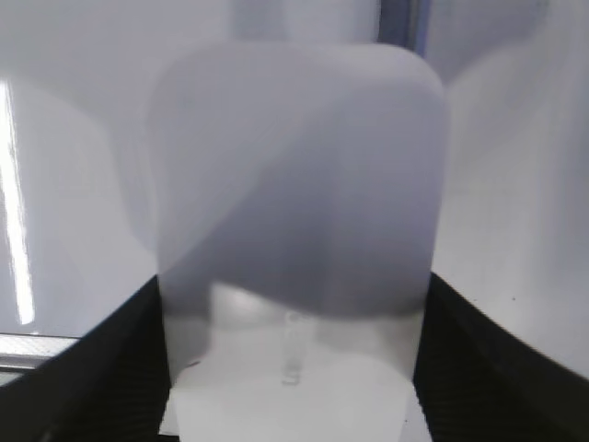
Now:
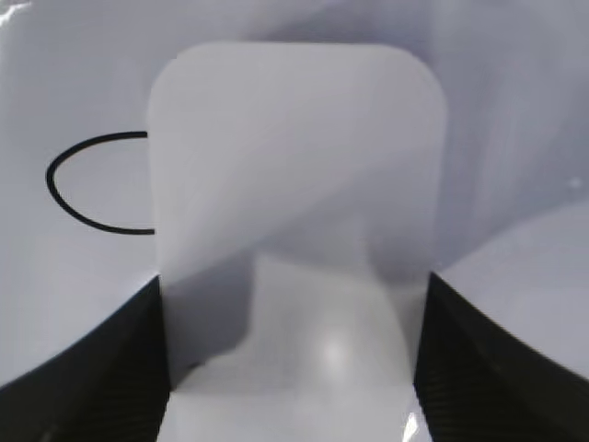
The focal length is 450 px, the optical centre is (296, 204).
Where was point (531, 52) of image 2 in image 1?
out of view
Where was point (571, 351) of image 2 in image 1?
[147, 22]
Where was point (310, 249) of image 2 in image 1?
out of view
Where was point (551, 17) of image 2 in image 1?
out of view
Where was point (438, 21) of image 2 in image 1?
out of view
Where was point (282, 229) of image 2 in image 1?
out of view
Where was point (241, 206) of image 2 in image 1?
out of view
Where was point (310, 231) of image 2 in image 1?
out of view
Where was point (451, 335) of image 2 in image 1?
on the gripper
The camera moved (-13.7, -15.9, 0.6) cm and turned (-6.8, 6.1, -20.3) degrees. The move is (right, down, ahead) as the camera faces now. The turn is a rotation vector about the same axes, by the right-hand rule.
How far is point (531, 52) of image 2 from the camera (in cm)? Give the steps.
Same point in image 1: out of view, so can't triangulate
Depth by eye ≈ 12.0 cm
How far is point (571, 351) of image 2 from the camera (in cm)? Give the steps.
Same point in image 1: (147, 22)
Lens distortion: small
With the camera's turn undone = (147, 22) rotated by (6.8, -6.1, 20.3) degrees = (172, -105)
Shift in y = -105 - 351 = -456 px
Pixels from centre = -105 - 204 = -309 px
Depth = (focal length · move down - pixels from centre · move ahead) / shift = (450 · (-15.9) - (-309) · 0.6) / (-456) = (-7155 - (-185.4)) / (-456) = -6969.6 / (-456) = 15.3 cm
